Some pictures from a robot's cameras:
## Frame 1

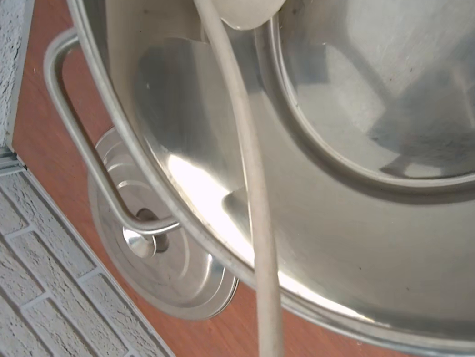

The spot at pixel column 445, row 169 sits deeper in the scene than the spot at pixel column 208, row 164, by 5 centimetres.
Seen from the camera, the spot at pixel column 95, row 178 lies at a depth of 16 centimetres.
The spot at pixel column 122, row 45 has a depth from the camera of 16 centimetres.
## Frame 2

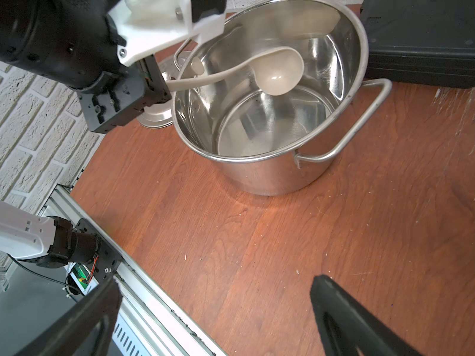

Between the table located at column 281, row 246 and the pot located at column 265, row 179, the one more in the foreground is the pot.
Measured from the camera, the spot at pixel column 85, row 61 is 14 centimetres away.
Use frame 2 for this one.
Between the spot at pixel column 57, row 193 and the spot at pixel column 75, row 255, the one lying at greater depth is the spot at pixel column 57, row 193.
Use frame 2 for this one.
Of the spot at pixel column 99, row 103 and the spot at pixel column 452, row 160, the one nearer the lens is the spot at pixel column 99, row 103.
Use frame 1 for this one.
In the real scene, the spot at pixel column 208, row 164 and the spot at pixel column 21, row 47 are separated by 46 centimetres, point to point.
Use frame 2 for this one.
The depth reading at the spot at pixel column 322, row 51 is 33 centimetres.
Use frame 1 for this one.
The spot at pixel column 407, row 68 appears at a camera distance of 22 centimetres.
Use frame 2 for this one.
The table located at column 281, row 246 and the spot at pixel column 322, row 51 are 30 centimetres apart.
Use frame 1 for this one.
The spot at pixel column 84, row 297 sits 55 centimetres from the camera.
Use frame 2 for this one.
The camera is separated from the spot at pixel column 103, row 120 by 17 centimetres.
